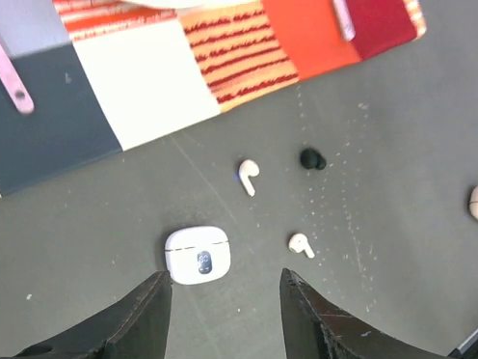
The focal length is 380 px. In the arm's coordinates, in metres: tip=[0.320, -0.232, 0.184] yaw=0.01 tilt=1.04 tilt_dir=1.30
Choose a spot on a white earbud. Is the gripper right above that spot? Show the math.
White earbud: pixel (250, 169)
Where the gripper would land: (139, 276)
Offset right in the picture ≈ 0.094 m
Offset up in the picture ≈ 0.093 m
Picture right, in the arm's axes = (cos(yaw), sin(yaw)) = (cos(0.01), sin(0.01)) = (1.000, 0.010)
Picture up, in the arm's axes = (-sin(yaw), cos(yaw)) = (-0.010, 1.000)
Move = offset right × picture right + offset up × picture up = 0.094 × (1.000, 0.010) + 0.093 × (-0.010, 1.000) = (0.093, 0.094) m
Target = tip + move = (0.320, -0.232) + (0.093, 0.094) = (0.413, -0.138) m
Distance to move = √(0.093² + 0.094²) = 0.132 m
Lined up (within 0.02 m)? 0.132 ≥ 0.02, so no
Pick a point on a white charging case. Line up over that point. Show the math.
White charging case: pixel (199, 258)
Where the gripper would land: (139, 276)
Offset right in the picture ≈ 0.042 m
Offset up in the picture ≈ 0.015 m
Picture right, in the arm's axes = (cos(yaw), sin(yaw)) = (cos(0.01), sin(0.01)) = (1.000, 0.010)
Picture up, in the arm's axes = (-sin(yaw), cos(yaw)) = (-0.010, 1.000)
Move = offset right × picture right + offset up × picture up = 0.042 × (1.000, 0.010) + 0.015 × (-0.010, 1.000) = (0.042, 0.015) m
Target = tip + move = (0.320, -0.232) + (0.042, 0.015) = (0.362, -0.217) m
Distance to move = √(0.042² + 0.015²) = 0.045 m
Lined up before the move (within 0.02 m)? 0.045 ≥ 0.02, so no
